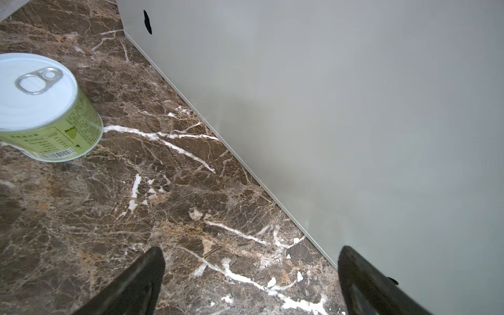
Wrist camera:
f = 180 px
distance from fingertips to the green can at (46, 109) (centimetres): 20.4
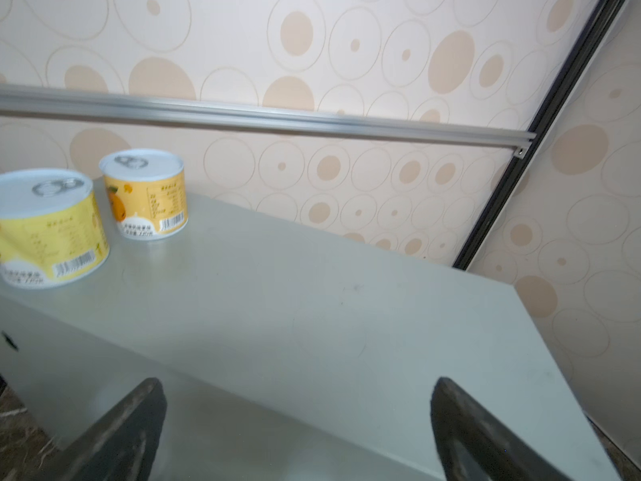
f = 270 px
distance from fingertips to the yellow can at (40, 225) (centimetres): 21.3
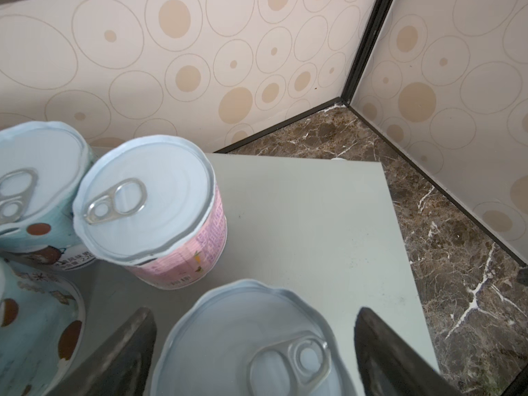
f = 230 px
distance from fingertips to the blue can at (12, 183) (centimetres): 15.0
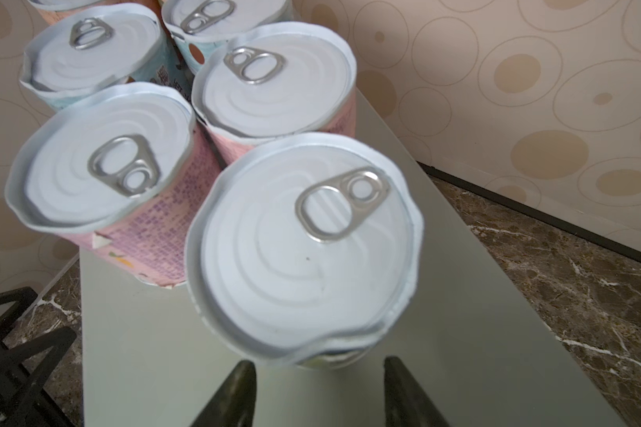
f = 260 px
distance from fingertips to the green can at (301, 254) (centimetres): 4.3
